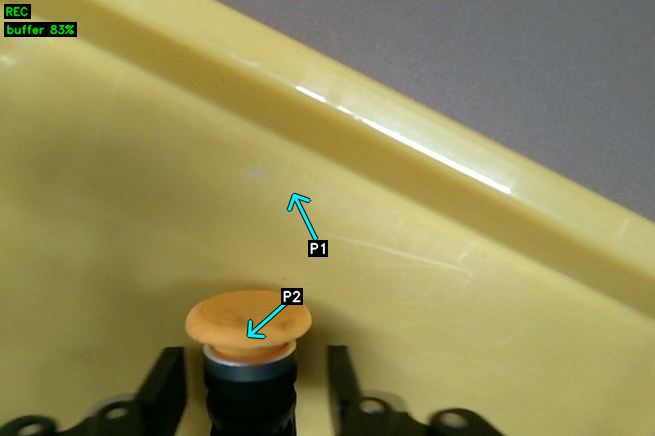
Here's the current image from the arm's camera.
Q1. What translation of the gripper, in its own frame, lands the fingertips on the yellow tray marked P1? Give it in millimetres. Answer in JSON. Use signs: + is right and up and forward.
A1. {"right_mm": 14, "up_mm": 65, "forward_mm": -4}

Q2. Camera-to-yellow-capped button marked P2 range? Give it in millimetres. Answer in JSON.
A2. {"estimate_mm": 127}

